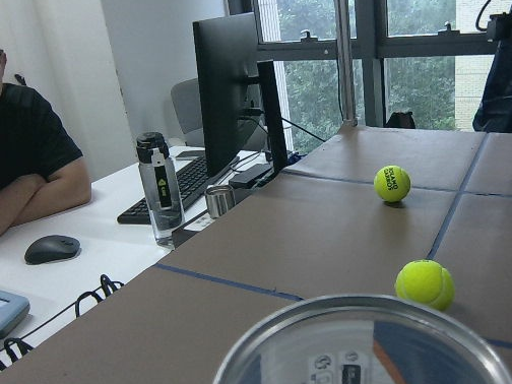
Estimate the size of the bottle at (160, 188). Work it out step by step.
Physical span ~ 22.2 cm
Opposite edges: (148, 132), (171, 236)
Span in pixels = sqrt((171 - 148)**2 + (236 - 132)**2) = 107 px
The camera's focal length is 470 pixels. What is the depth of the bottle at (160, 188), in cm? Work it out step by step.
Distance from the camera = focal length * physical span / span in pixels = 470 * 22.2 / 107 = 97.5 cm
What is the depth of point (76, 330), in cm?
60.4
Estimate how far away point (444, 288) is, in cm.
55.5
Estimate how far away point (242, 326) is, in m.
0.586
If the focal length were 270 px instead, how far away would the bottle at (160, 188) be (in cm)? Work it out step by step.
Distance from the camera = focal length * physical span / span in pixels = 270 * 22.2 / 107 = 56.0 cm
